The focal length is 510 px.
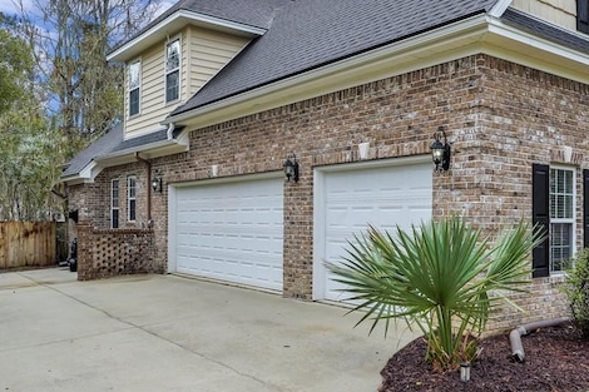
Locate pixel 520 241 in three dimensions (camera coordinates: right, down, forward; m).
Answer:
(1.97, 0.39, 4.38)

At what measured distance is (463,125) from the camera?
19.6ft

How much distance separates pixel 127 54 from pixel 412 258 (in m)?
12.3

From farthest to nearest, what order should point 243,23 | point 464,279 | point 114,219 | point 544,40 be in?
1. point 114,219
2. point 243,23
3. point 544,40
4. point 464,279

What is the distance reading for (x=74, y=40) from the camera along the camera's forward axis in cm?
2394

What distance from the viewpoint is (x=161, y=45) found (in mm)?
13099

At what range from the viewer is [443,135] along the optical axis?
244 inches

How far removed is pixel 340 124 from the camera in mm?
7730

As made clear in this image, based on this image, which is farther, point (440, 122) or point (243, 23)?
point (243, 23)

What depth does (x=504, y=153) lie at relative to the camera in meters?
6.09

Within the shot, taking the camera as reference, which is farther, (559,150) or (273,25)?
(273,25)

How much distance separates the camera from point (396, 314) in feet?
13.1

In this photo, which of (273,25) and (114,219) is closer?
(273,25)

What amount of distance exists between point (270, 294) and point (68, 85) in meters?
18.8

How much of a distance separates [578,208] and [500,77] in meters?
2.43

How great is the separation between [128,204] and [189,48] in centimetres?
512

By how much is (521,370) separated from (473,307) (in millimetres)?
935

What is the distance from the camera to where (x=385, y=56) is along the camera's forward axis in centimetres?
657

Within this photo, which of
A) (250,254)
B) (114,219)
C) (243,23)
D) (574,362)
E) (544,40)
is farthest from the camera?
(114,219)

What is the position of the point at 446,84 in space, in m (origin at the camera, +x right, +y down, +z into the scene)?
(1.85, -1.35, 6.21)

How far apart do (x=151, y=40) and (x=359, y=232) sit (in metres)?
8.40

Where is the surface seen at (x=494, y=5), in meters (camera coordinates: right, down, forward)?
(2.18, -2.08, 5.59)

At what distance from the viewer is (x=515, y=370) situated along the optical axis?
4451mm
